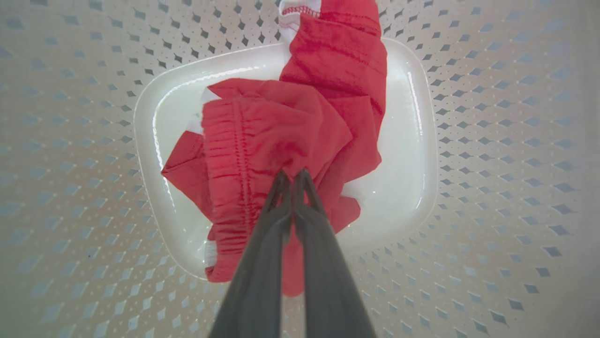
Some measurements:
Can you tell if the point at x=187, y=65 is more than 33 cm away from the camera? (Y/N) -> N.
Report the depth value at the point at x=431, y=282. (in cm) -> 17.4
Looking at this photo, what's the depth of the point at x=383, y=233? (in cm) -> 22.7
